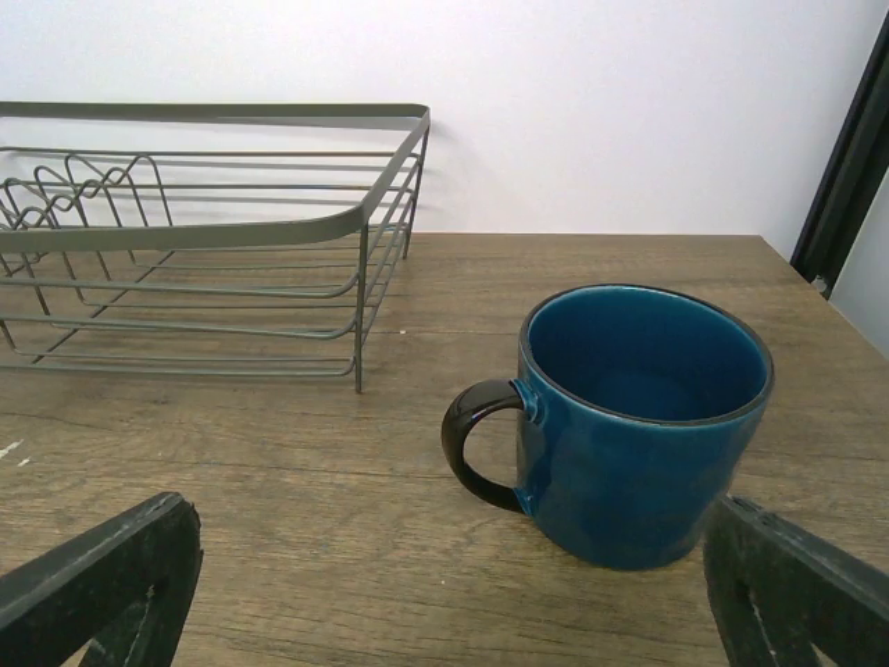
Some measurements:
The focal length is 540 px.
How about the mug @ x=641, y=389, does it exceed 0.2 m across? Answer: nope
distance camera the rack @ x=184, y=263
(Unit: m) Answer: 0.456 m
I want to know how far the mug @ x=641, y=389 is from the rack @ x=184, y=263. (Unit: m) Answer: 0.382 m
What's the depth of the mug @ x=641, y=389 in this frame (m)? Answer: 0.251 m
